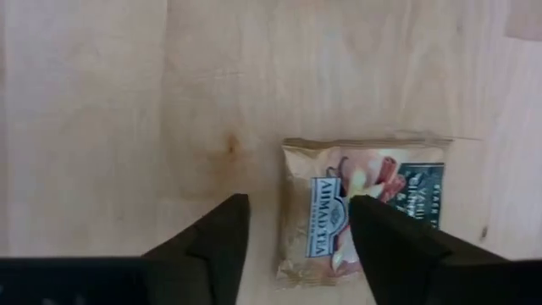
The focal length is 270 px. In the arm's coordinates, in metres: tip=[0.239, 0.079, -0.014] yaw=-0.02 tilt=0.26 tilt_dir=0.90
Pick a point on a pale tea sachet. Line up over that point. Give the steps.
Pale tea sachet: at (325, 215)
Where the gripper would land: (299, 200)
Gap right in the image ≈ 0.009 m
Gap up in the image ≈ -0.005 m
Image right, in the arm's axes = (cos(yaw), sin(yaw)) = (cos(-0.02), sin(-0.02)) = (1.000, -0.020)
Image up, in the arm's axes = (-sin(yaw), cos(yaw)) = (0.020, 1.000)
Move = gap right * image right + gap up * image up = 0.009 * (1.000, -0.020) + (-0.005) * (0.020, 1.000) = (0.009, -0.005) m
New position = tip + move = (0.239, 0.079) + (0.009, -0.005) = (0.248, 0.074) m
Distance to move = sqrt(0.009^2 + (-0.005)^2) = 0.010 m
Lined up before moving (within 0.02 m)? 0.010 < 0.02, so yes
